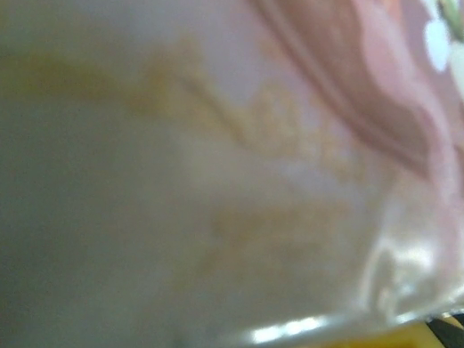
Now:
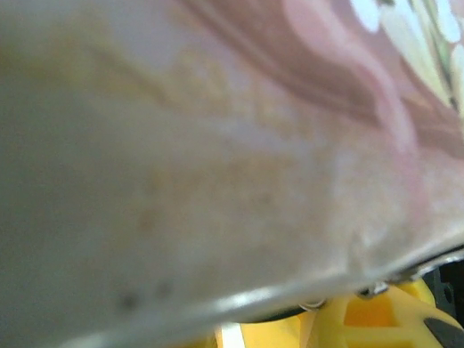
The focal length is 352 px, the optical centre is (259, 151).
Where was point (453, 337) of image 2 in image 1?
on the gripper
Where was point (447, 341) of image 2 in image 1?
on the gripper
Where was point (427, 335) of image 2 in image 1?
on the gripper
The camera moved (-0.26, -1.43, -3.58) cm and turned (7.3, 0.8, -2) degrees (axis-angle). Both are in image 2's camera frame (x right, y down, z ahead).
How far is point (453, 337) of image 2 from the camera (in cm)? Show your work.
In image 1: it moves with the camera, so can't triangulate
Depth ~ 5.7 cm
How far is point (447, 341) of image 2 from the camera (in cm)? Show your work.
In image 1: it moves with the camera, so can't triangulate
Depth ~ 5.6 cm
